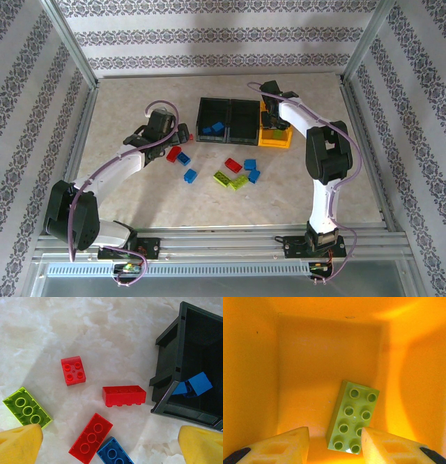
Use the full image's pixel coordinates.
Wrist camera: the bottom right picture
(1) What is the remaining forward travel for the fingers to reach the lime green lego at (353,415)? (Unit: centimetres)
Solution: 2.7 cm from the fingertips.
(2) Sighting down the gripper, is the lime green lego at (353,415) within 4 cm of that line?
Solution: yes
